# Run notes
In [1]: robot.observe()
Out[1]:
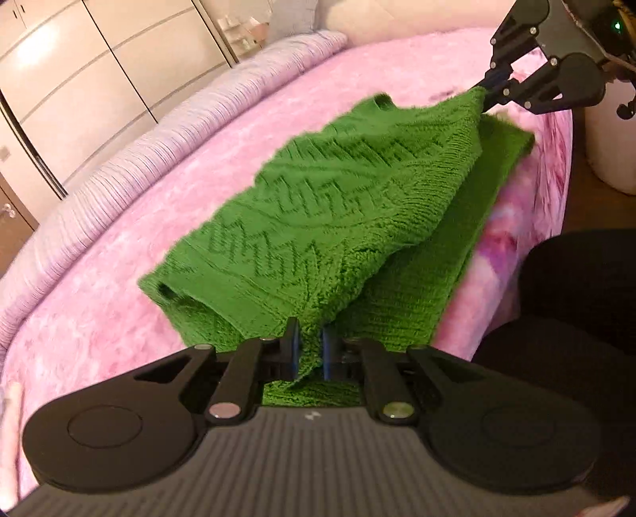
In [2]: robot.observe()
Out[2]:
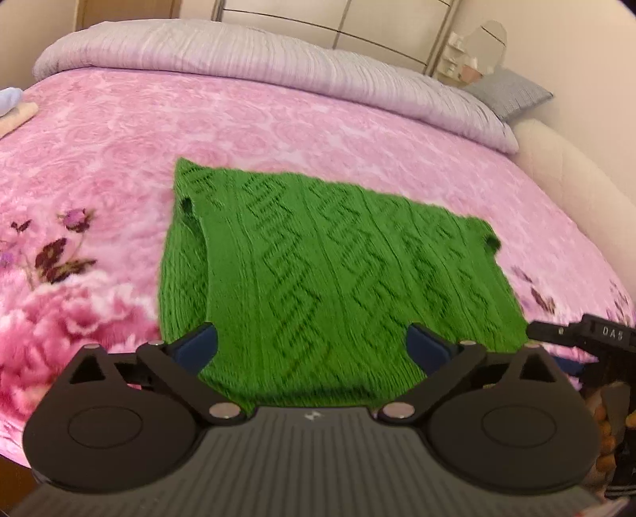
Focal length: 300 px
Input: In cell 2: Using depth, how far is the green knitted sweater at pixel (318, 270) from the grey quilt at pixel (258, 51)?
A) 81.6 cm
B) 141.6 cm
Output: A)
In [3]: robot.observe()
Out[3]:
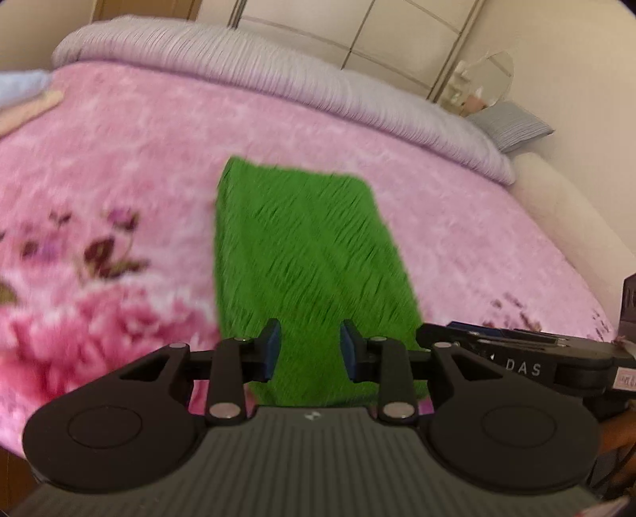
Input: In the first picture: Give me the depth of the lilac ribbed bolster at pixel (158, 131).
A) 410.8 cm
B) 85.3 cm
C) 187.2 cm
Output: B)
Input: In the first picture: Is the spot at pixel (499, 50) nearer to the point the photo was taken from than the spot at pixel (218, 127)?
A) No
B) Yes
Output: B)
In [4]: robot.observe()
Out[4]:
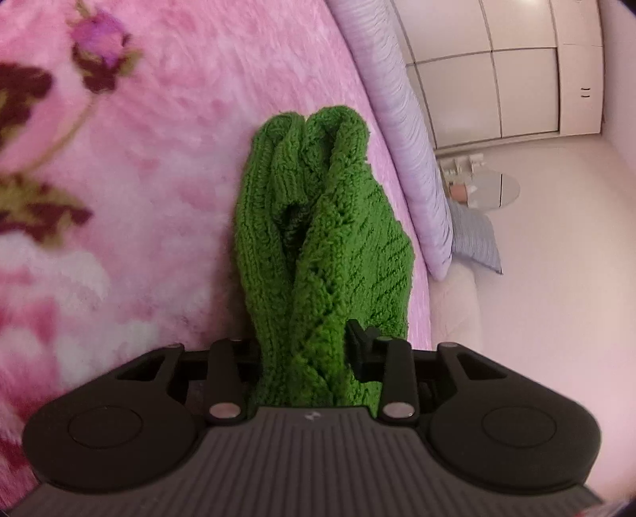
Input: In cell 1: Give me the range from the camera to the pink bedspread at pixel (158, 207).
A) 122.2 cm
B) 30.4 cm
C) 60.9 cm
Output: C)
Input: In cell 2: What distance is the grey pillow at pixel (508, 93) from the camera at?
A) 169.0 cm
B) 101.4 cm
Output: B)
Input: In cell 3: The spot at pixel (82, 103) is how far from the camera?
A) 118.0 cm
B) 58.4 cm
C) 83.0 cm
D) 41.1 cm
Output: D)
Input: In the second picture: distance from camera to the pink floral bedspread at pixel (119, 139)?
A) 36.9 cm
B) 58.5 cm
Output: A)
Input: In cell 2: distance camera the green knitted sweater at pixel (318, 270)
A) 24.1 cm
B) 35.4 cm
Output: A)
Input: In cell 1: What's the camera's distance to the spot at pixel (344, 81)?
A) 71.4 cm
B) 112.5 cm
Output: A)
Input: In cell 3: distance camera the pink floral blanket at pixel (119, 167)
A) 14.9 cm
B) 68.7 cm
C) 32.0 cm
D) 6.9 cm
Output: C)
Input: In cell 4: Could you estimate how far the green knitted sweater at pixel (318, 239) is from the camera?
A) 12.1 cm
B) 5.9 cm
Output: A)
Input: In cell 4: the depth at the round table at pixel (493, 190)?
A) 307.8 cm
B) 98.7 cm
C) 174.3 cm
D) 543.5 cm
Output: C)
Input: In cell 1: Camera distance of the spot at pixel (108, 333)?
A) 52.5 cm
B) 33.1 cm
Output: B)
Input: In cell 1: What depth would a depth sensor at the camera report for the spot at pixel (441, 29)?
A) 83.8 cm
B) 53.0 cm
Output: A)
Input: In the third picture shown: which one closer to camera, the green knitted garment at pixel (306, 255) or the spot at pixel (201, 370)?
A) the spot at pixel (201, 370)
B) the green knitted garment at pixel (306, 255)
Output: A)
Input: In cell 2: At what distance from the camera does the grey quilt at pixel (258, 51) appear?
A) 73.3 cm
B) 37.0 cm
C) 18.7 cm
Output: A)
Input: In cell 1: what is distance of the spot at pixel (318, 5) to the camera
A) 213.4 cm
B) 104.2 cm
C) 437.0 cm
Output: B)
